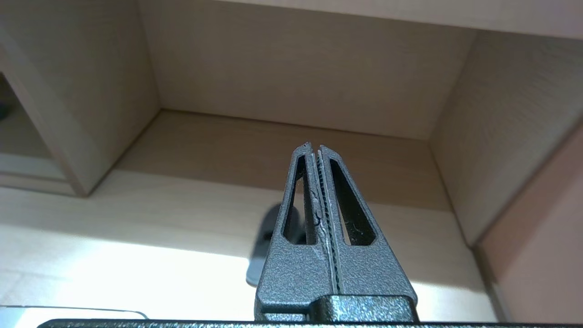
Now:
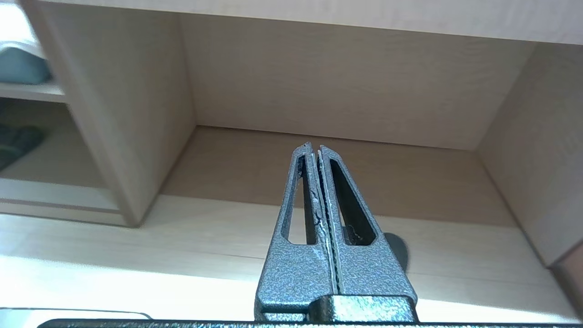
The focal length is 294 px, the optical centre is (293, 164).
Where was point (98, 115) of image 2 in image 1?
[37, 86]
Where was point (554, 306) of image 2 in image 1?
[467, 281]
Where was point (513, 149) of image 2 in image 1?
[454, 137]
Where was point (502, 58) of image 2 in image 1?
[445, 49]
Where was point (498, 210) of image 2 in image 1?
[437, 196]
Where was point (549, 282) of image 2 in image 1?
[469, 261]
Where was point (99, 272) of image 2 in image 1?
[44, 236]
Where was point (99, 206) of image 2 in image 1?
[49, 176]
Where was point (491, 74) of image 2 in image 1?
[436, 64]
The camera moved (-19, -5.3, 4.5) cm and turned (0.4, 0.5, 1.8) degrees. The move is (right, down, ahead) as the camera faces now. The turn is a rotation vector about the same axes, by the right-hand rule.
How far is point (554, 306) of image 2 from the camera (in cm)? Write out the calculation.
Match in image 1: (467, 281)
Lens distortion: small
Corrected for the turn = (467, 281) rotated by (-0.4, -0.5, -1.8) degrees = (468, 277)
Shift in x = 468 - 554 = -86 px
Pixels from centre = 468 - 293 = 175 px
Depth = (focal length * move right - pixels from centre * move ahead) / shift = (294 * (-19) - 175 * 4.5) / (-86) = (-5586 - 787.5) / (-86) = -6373.5 / (-86) = 74.1 cm
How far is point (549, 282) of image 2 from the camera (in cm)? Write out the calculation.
Match in image 1: (469, 261)
Lens distortion: small
Corrected for the turn = (469, 261) rotated by (-0.4, -0.5, -1.8) degrees = (469, 257)
Shift in x = 469 - 549 = -80 px
Pixels from centre = 469 - 293 = 176 px
Depth = (focal length * move right - pixels from centre * move ahead) / shift = (294 * (-19) - 176 * 4.5) / (-80) = (-5586 - 792) / (-80) = -6378 / (-80) = 79.7 cm
